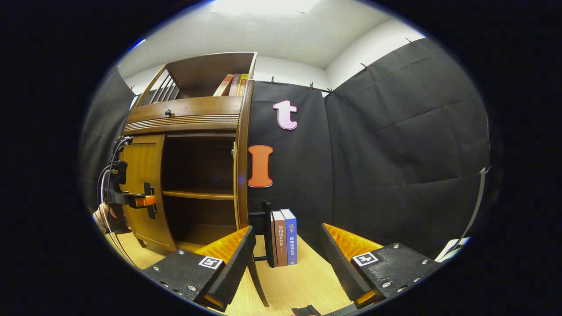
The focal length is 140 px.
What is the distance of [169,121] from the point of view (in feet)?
1.216

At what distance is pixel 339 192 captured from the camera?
98.0 cm

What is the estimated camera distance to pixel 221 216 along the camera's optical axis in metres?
0.764

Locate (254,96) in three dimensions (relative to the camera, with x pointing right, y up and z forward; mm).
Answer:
(-247, 636, 1082)

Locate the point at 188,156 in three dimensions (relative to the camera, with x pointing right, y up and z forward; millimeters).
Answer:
(-594, 30, 737)

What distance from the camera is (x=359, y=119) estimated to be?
2.810 feet

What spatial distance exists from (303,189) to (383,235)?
2.239ft

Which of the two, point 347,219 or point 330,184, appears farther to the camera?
point 330,184

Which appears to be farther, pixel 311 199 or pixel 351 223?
pixel 311 199

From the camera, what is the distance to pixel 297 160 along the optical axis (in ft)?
3.459

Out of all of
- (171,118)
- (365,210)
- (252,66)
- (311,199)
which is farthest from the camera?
(311,199)

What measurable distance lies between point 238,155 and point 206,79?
98.8 centimetres

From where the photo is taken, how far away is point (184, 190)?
0.474m

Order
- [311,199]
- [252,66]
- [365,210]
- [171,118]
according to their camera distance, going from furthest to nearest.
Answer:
1. [311,199]
2. [365,210]
3. [252,66]
4. [171,118]

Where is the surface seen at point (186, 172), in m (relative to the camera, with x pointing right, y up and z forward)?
(-0.597, -0.082, 0.723)

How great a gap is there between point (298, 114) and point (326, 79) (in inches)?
60.97

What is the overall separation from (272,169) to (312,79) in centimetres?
190.7

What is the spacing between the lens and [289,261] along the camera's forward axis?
0.460 m

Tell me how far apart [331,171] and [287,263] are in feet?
2.683

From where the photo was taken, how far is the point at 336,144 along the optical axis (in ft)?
3.524

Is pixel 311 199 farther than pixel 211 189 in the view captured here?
Yes

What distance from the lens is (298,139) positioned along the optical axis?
108.6cm

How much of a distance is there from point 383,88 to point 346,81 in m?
0.483
